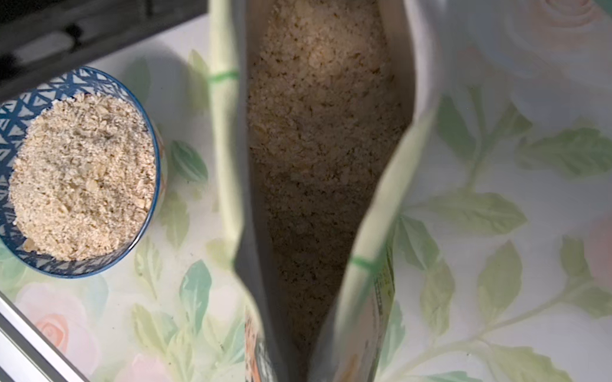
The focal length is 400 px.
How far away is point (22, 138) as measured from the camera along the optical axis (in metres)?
0.255

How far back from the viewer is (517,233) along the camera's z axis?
0.873 ft

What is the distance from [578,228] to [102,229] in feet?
0.989

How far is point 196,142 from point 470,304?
215mm

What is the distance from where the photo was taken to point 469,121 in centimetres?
26.9

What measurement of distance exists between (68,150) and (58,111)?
1.13 inches

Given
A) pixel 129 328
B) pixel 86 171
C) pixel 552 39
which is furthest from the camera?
pixel 129 328

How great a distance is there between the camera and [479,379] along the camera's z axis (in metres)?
0.269

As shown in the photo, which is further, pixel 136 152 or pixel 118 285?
pixel 118 285

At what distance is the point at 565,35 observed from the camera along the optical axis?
0.860 ft

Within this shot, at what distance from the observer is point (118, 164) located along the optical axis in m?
0.242

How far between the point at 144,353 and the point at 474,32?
1.031 feet

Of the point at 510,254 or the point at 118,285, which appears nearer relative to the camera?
the point at 510,254

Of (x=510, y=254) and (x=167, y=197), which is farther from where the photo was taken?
(x=167, y=197)

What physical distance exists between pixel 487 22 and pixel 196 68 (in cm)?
20.4

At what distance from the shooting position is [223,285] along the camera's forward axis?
0.936ft

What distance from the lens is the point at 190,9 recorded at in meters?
0.072

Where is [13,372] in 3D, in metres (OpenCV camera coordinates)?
(-0.227, 0.130, 0.306)

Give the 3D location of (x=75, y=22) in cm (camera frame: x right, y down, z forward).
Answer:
(-4.0, -2.7, 6.6)

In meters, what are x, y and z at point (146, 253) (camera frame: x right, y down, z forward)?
(-0.118, 0.043, 0.291)

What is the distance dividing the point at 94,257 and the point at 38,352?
0.117 m

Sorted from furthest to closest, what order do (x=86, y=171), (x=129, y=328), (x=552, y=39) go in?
1. (x=129, y=328)
2. (x=552, y=39)
3. (x=86, y=171)

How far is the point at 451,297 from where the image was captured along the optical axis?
0.270 metres
